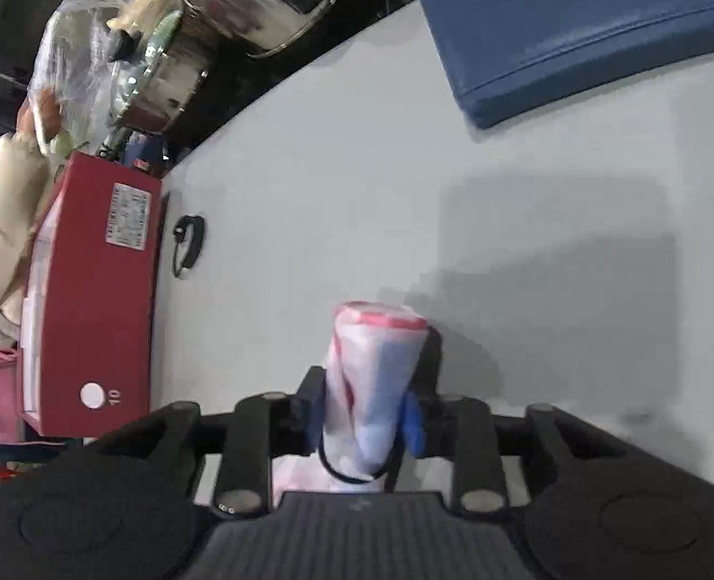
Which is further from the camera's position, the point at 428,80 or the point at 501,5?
the point at 428,80

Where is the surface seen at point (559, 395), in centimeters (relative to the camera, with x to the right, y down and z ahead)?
(6.9, 3.6, 12.4)

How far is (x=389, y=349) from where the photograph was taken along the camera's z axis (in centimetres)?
11.7

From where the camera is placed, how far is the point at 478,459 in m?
0.068

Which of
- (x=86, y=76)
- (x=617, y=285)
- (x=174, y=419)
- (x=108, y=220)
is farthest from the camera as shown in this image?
(x=86, y=76)

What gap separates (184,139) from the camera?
14.05 inches

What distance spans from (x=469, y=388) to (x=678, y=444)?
8.1cm

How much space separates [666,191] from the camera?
0.111 m

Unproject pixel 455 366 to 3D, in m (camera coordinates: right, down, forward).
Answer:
(0.038, 0.029, 0.152)

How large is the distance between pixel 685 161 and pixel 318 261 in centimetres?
17.6

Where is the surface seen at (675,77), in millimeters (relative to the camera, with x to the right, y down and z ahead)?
(127, -86, 109)

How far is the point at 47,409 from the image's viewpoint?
233 millimetres

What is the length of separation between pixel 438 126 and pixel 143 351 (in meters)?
0.293

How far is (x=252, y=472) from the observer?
0.211 ft

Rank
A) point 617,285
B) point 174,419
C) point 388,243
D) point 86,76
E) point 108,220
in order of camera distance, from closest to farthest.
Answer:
point 174,419 < point 617,285 < point 388,243 < point 108,220 < point 86,76

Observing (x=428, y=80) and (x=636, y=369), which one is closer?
(x=636, y=369)

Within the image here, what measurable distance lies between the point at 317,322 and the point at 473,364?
85 mm

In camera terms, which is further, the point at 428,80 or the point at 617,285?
the point at 428,80

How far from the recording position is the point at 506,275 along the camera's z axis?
0.147 meters

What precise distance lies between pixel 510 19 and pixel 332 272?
0.147 meters

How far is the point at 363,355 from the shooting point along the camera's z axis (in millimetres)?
118

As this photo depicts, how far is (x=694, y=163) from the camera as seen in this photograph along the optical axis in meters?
0.103

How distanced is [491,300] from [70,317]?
306 millimetres
